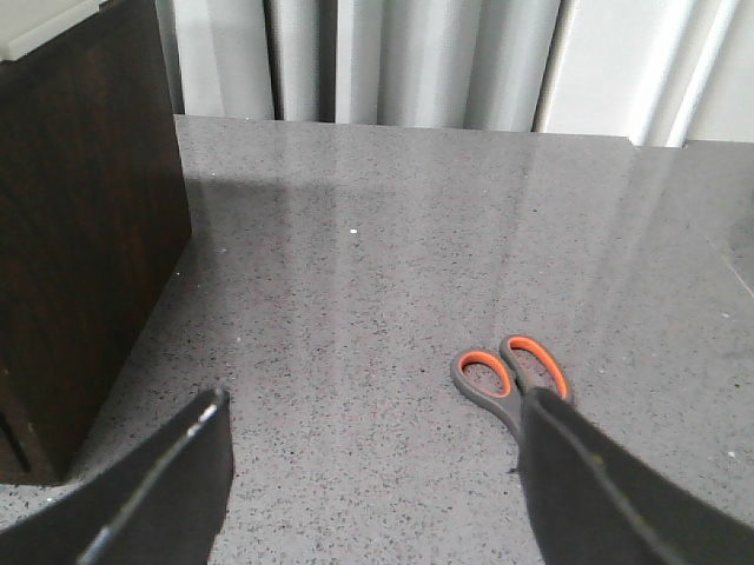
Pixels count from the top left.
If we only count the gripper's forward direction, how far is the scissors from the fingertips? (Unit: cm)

21.9

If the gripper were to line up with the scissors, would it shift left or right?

right

